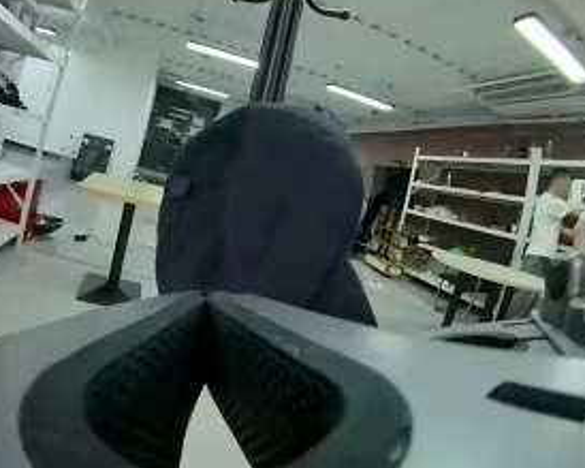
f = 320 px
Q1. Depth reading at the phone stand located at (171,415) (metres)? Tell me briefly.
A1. I don't see any phone stand in this image.

Q2. Can the camera see the stand right now? Answer yes or no.
A2. yes

